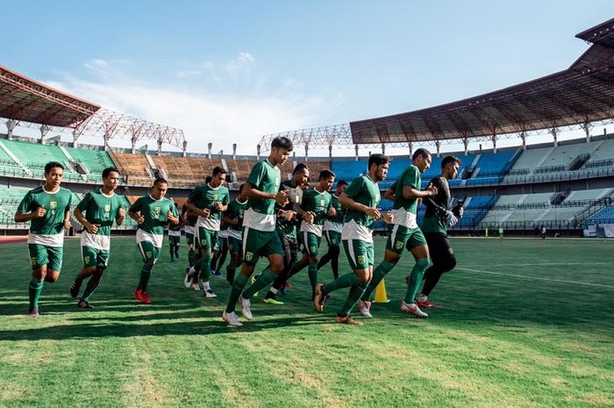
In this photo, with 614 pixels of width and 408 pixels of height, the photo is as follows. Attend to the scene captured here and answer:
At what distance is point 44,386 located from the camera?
3.02 metres

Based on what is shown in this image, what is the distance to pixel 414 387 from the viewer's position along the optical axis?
3.01 meters

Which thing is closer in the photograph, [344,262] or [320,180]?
[320,180]

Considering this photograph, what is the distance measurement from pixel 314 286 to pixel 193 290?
2.75 meters

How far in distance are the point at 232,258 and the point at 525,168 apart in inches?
2243

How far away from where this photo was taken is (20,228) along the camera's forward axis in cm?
4431

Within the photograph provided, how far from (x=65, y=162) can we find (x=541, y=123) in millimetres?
62488

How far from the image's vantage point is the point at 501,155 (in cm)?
6138

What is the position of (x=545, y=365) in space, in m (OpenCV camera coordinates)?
(2.00, 1.36, 3.54)

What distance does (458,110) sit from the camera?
176 ft

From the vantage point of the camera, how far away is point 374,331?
191 inches

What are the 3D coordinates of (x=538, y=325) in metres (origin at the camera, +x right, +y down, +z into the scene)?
(2.76, 1.46, 5.03)

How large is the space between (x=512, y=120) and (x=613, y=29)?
64.4 ft

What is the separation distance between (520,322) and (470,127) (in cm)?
5703

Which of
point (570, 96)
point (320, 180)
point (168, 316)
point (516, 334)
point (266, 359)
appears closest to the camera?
point (266, 359)

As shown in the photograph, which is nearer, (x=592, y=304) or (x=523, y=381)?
(x=523, y=381)

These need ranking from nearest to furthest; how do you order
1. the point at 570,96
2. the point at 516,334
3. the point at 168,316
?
the point at 516,334
the point at 168,316
the point at 570,96

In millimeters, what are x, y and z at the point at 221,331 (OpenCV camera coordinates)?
(-975, 1450, 4801)

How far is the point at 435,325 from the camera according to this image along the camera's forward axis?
203 inches

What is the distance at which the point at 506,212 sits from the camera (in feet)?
172

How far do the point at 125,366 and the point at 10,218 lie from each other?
49301 millimetres

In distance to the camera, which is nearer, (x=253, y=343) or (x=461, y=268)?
(x=253, y=343)

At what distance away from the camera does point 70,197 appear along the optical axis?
249 inches
